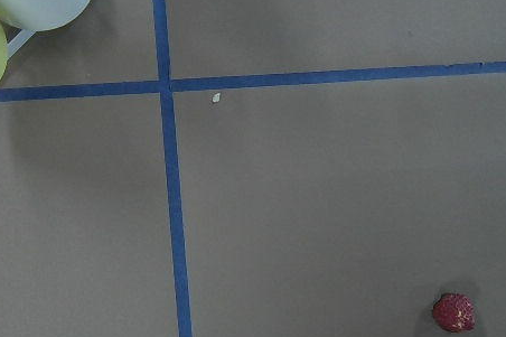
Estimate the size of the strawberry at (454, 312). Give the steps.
Real size ≈ 3.0 cm
Edges: (432, 312), (472, 312)
Size in pixels = 472 - 432 = 40 px
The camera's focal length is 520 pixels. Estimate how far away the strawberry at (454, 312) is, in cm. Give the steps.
Depth = focal length * real size / size in pixels = 520 * 3.0 / 40 = 39.0 cm
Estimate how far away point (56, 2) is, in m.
0.30
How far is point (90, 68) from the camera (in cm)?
40.3
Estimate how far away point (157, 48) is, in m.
0.41
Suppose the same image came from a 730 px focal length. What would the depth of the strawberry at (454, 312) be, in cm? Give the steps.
Depth = focal length * real size / size in pixels = 730 * 3.0 / 40 = 54.8 cm
